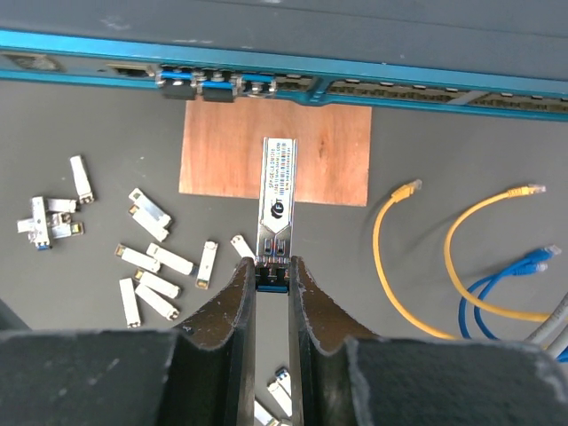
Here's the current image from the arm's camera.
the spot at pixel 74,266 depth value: 0.399 meters.
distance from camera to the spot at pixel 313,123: 0.416 meters.
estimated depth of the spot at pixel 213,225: 0.412 meters.
